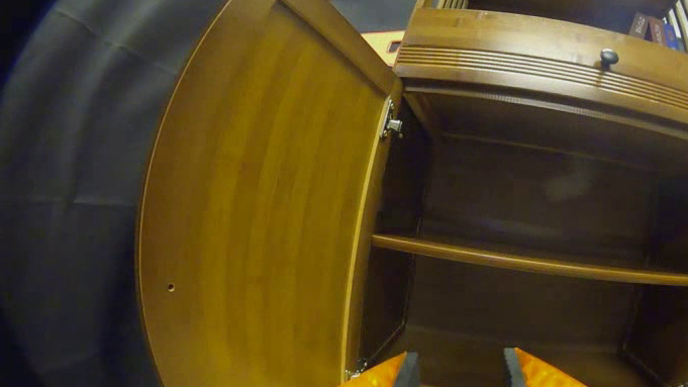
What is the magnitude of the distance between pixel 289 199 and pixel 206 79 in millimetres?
133

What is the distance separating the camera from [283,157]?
253 mm

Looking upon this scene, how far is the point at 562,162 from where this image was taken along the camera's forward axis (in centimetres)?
56.8

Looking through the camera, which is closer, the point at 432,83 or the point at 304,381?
the point at 304,381

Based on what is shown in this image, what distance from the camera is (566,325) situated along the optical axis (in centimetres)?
54.6

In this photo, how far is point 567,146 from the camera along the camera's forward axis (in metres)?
0.502

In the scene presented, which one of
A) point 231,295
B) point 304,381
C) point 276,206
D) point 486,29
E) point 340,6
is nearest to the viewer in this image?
point 231,295

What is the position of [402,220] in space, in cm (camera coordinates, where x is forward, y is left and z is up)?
(56.2, -10.3, -5.5)

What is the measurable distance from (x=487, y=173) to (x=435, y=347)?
17.75 inches

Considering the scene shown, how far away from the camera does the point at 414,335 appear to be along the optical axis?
2.186 feet

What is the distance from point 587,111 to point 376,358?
56.3 centimetres

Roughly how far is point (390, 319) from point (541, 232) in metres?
0.384

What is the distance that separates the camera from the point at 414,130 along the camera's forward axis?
0.526 metres

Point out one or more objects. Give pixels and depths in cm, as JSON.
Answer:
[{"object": "shoe cabinet", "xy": [576, 72], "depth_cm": 30.5}]

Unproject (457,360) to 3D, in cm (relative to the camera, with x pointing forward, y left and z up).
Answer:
(54.7, -20.2, -38.7)

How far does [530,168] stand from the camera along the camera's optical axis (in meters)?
0.598

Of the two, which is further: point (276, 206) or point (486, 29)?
point (486, 29)

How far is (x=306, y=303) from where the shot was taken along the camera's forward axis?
0.303 metres
